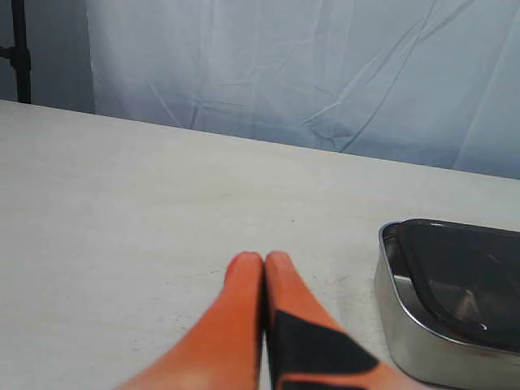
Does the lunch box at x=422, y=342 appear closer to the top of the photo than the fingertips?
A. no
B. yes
A

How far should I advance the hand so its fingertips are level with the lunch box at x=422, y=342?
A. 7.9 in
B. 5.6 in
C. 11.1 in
B

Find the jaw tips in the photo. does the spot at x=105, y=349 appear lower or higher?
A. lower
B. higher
A

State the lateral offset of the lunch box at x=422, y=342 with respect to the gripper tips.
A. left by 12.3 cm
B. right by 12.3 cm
B

